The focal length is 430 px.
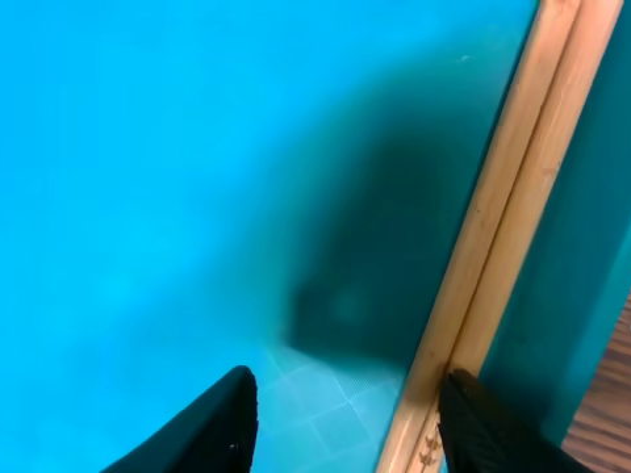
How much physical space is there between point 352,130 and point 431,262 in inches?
1.49

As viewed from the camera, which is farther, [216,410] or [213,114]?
[213,114]

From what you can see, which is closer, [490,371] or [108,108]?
[490,371]

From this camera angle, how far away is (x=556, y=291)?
8.9 cm

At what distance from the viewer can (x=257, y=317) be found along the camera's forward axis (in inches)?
4.74

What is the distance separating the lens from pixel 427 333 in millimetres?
102

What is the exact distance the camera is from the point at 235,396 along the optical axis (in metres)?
0.08

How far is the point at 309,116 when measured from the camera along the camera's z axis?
10.8 cm

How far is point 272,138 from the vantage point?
111 millimetres

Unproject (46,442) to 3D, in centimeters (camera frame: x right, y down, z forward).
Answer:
(-9.0, 7.0, 15.0)

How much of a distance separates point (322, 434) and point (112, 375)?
69mm

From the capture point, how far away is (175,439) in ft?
0.21

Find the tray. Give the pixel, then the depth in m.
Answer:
(129, 158), 0.124 m

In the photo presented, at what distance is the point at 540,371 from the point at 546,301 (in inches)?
0.60

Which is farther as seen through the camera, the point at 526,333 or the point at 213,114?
the point at 213,114

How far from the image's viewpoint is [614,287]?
3.15 inches

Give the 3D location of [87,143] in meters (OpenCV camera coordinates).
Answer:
(-0.066, -0.027, 0.127)

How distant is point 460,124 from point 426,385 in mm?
63
